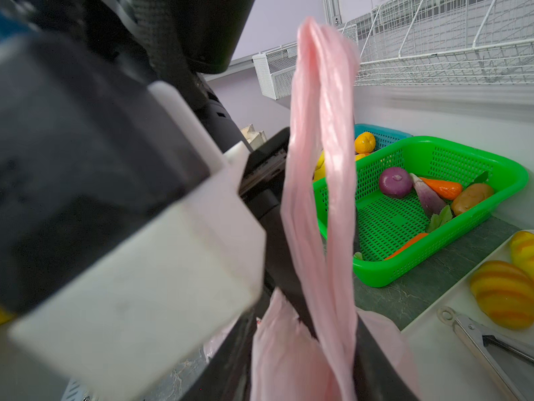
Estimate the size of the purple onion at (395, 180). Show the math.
Real size: about 6.9 cm
Edge pixels: (395, 167), (395, 198)
Size in the image = 198 - 167 = 31 px
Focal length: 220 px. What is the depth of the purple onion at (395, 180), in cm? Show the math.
Distance = focal length * real size / size in the image = 220 * 6.9 / 31 = 49.0 cm
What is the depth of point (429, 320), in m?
0.322
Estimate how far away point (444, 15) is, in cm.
42.5
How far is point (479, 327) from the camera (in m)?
0.271
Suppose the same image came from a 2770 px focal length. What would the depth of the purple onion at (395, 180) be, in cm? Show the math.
Distance = focal length * real size / size in the image = 2770 * 6.9 / 31 = 616.5 cm
